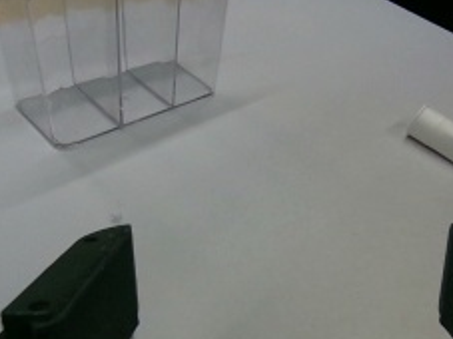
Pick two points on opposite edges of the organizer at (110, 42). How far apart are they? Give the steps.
True size ~ 13.1 cm
Edges: (6, 63), (218, 63)
Size in pixels = 218 - 6 = 212 px
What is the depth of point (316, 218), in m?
0.255
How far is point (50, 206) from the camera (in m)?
0.225
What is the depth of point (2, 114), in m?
0.268
